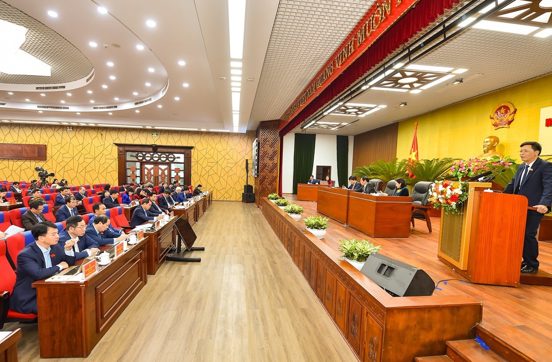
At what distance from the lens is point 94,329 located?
226 cm

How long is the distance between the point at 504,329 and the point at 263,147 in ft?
32.3

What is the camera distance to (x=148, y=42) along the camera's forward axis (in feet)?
16.4

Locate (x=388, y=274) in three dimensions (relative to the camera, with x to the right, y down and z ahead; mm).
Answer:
(984, 826, 2351)

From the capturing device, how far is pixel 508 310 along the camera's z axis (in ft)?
7.24

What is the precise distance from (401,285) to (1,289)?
11.1 ft

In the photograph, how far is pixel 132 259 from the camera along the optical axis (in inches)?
125

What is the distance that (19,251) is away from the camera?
246cm

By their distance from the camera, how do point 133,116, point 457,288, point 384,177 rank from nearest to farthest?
point 457,288 < point 384,177 < point 133,116

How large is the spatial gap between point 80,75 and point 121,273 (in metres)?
8.65

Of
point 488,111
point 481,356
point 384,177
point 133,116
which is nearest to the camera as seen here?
point 481,356

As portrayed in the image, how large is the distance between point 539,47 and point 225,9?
17.1 ft

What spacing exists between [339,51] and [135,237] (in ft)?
14.0

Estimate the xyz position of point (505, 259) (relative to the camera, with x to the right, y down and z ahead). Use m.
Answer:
(2.32, 0.80, 2.74)

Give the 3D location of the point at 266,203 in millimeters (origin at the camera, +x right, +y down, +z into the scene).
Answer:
(-360, 800, 9440)

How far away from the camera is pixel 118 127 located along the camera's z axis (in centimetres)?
1362

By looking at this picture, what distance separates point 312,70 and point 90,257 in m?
5.04

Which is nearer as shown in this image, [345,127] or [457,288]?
[457,288]

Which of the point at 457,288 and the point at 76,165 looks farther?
the point at 76,165

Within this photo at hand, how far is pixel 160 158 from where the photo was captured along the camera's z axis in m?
14.0

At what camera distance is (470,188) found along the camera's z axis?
9.55 ft

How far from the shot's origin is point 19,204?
20.5 ft

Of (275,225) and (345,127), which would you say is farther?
(345,127)
